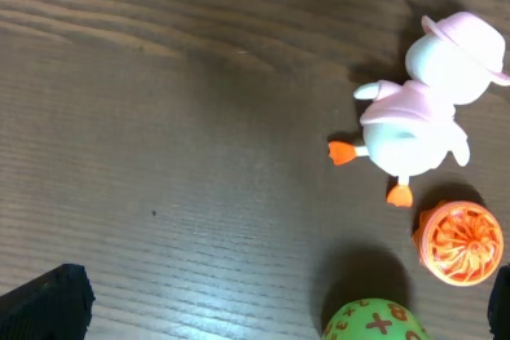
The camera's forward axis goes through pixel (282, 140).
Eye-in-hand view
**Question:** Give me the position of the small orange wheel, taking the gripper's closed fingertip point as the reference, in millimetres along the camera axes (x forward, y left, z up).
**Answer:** 162, -109, -26

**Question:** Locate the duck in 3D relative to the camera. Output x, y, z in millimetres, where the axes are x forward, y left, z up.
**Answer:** 234, -73, 4

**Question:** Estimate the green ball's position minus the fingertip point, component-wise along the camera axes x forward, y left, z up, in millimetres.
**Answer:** 124, -50, -70

